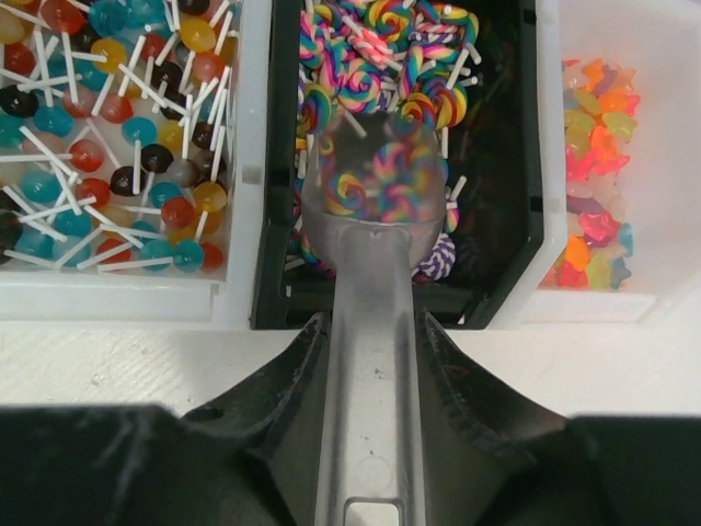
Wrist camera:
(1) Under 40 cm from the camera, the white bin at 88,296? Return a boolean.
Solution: true
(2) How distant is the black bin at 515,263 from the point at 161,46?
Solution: That's roughly 18.9 cm.
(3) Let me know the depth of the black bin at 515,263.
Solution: Estimated at 21.0 cm.
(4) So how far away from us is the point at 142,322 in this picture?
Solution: Roughly 20.3 cm.
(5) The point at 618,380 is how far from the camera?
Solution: Maybe 30.2 cm.
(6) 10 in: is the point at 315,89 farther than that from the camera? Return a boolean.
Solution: false
